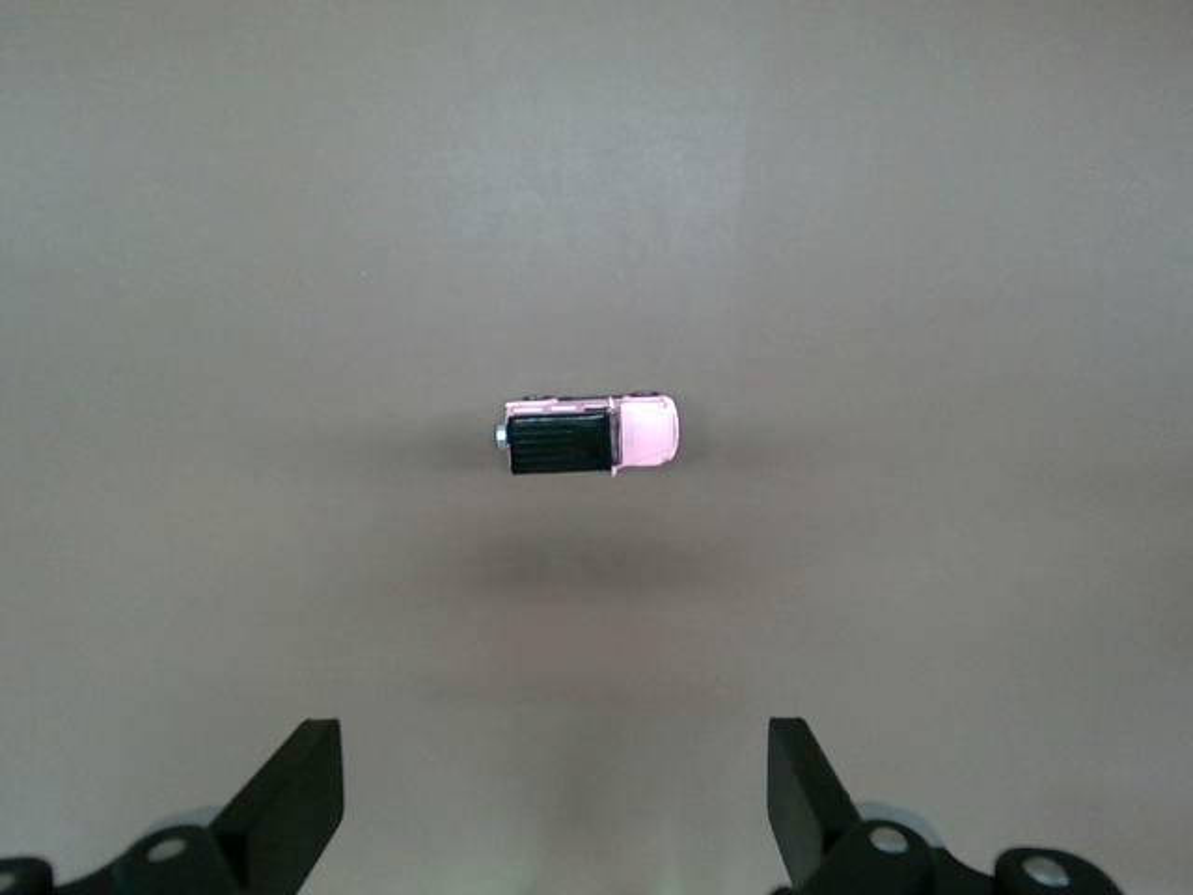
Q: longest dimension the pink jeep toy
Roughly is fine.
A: 0.13 m.
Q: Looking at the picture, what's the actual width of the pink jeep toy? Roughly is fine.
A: 0.05 m.
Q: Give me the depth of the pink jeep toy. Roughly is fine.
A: 0.51 m.
